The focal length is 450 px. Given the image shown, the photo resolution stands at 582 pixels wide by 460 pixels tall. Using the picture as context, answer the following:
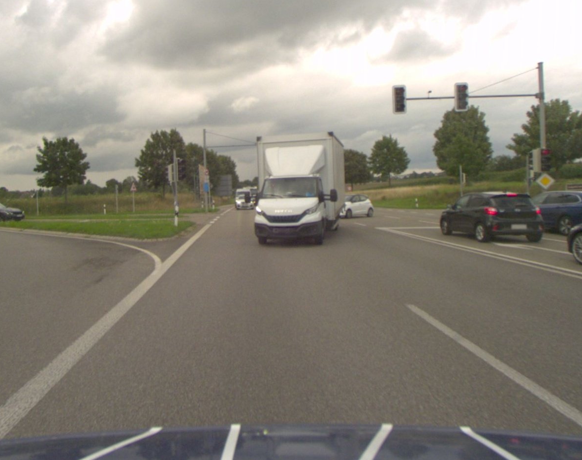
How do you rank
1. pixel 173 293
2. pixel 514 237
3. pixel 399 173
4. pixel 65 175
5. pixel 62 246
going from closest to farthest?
1. pixel 173 293
2. pixel 514 237
3. pixel 62 246
4. pixel 65 175
5. pixel 399 173

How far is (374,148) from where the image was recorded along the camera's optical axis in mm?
75387

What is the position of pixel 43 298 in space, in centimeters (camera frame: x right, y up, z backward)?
(-432, -119, -736)

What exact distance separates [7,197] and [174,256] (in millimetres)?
44873

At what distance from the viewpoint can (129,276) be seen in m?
9.28

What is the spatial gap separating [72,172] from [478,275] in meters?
46.8

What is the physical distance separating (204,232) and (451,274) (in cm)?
1191

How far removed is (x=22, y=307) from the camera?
678 cm

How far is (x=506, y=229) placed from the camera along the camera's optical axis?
13371mm

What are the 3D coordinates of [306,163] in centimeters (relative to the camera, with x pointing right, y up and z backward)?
(41, 223, -1507)

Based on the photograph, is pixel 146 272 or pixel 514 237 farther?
pixel 514 237

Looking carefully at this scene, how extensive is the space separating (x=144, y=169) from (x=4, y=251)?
163 ft

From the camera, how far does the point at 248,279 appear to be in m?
8.85

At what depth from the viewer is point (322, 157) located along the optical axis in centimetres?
1521

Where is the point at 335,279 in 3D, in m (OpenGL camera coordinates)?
(0.80, -0.92, -8.93)

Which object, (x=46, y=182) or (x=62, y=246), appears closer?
(x=62, y=246)

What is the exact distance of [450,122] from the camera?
74238 mm

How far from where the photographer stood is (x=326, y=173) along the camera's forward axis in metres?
15.5

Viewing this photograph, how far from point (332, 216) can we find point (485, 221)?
4.60m

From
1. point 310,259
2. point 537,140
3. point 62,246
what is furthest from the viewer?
point 537,140

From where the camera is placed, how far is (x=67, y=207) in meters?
47.9

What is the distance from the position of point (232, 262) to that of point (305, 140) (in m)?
6.21

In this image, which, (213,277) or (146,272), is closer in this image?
(213,277)
